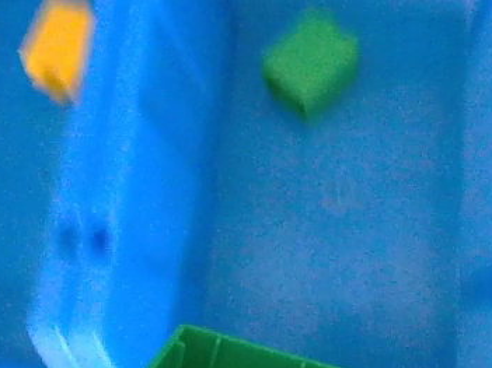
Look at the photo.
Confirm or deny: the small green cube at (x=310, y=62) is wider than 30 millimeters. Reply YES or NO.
YES.
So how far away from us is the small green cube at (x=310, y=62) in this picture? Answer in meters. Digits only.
0.264
